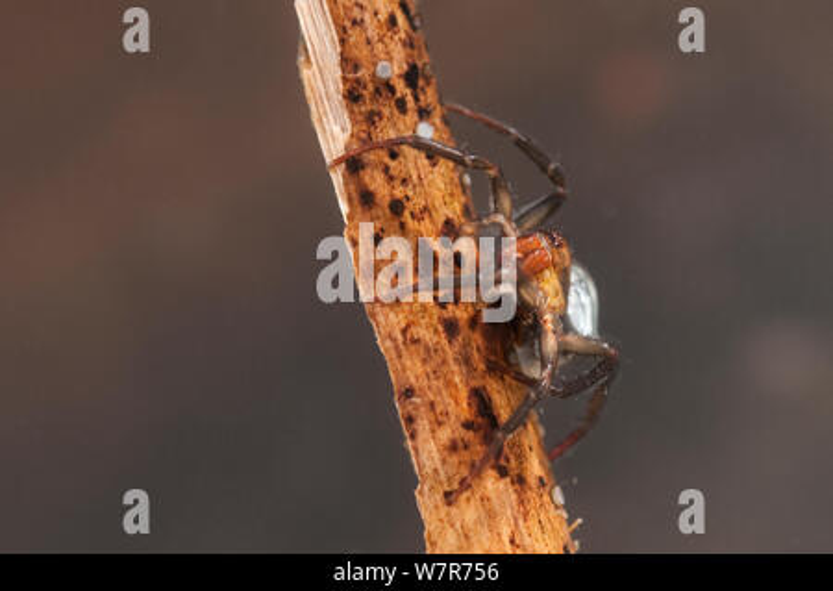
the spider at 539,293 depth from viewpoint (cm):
8.7
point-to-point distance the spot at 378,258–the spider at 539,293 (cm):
1.0
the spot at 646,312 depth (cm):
10.6
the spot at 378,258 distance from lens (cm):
8.2
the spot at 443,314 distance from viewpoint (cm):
8.2
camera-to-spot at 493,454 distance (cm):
8.1
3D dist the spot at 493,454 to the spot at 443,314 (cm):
0.8
